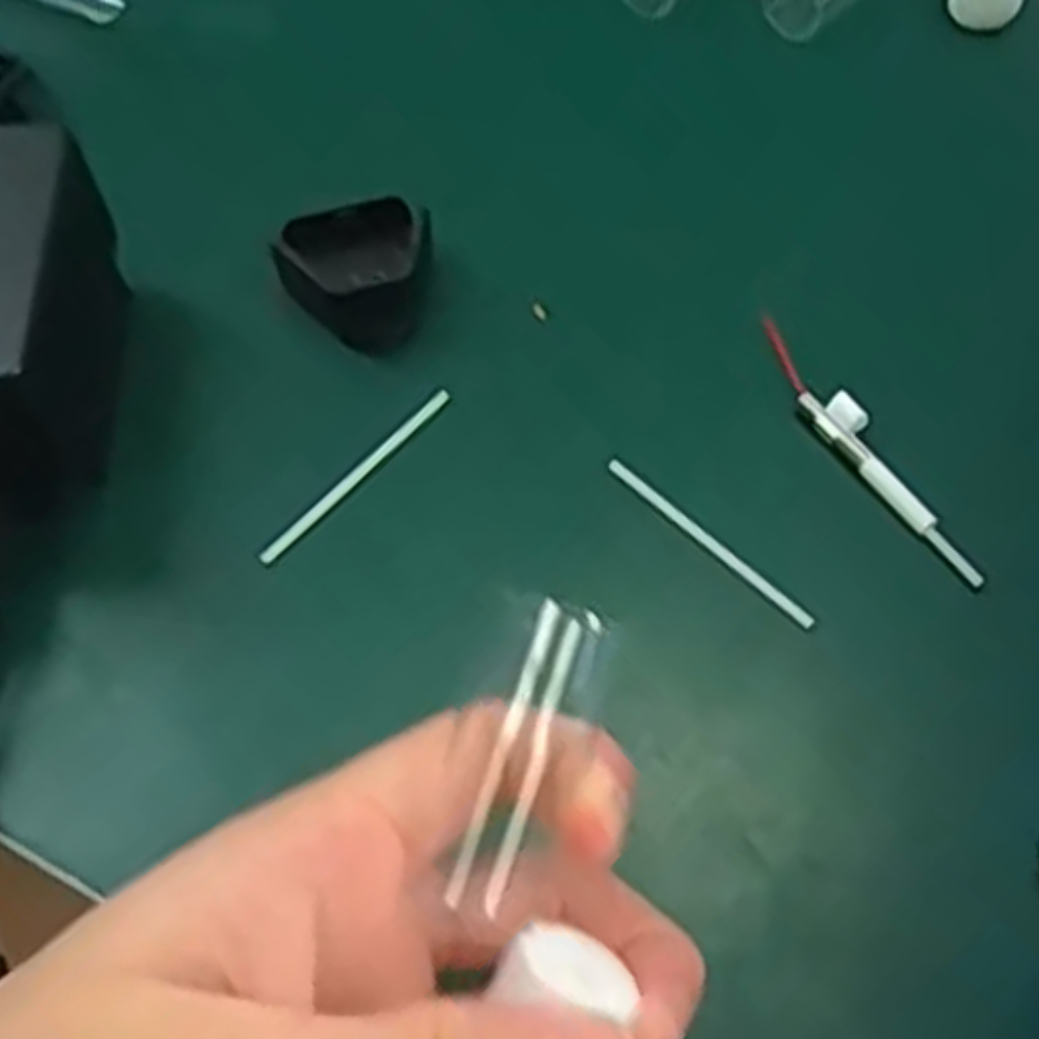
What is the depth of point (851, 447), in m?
0.313
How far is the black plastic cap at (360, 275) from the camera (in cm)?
34.2
